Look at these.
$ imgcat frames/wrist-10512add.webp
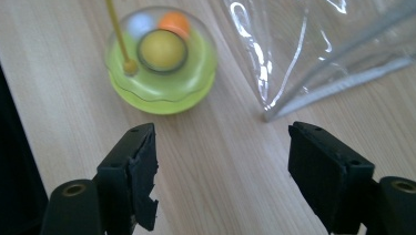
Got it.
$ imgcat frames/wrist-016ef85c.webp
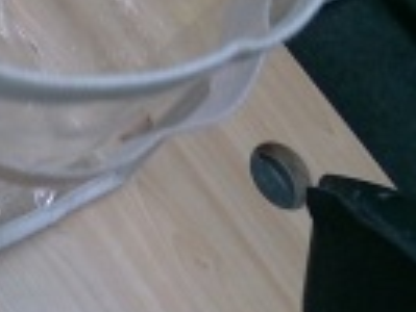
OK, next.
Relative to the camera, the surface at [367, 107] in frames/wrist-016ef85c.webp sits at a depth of one hundred sixty-seven centimetres.
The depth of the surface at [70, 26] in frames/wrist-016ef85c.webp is forty-three centimetres.
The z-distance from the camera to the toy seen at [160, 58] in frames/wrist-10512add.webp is eighteen centimetres.
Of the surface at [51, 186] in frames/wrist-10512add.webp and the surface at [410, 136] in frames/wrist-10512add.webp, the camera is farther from the surface at [410, 136] in frames/wrist-10512add.webp.
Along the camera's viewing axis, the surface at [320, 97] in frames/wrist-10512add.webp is twenty-five centimetres out.
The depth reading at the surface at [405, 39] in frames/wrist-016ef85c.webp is one hundred eighty-six centimetres.
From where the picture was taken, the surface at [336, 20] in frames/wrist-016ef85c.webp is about one hundred seventy-five centimetres away.
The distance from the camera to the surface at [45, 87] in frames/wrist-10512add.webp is twenty-one centimetres.
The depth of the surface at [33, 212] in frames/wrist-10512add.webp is twenty-six centimetres.
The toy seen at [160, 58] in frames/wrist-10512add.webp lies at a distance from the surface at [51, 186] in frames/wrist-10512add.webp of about fourteen centimetres.
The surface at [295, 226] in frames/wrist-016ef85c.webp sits forty-seven centimetres from the camera.
